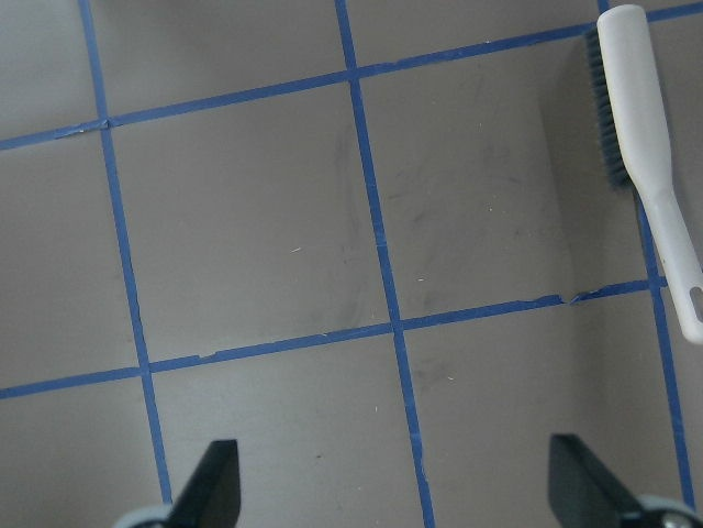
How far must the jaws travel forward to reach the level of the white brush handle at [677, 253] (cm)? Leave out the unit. 24.3
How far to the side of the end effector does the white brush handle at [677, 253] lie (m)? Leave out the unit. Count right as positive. 0.237
